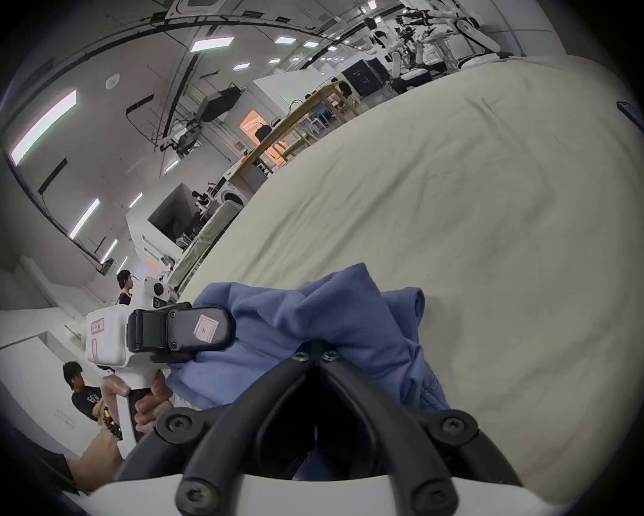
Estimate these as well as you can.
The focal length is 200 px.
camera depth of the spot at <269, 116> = 225.9 inches
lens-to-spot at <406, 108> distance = 16.3 inches
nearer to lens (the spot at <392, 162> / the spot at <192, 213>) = the spot at <392, 162>
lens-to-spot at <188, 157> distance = 227.0 inches
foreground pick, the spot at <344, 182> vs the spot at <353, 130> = the spot at <344, 182>
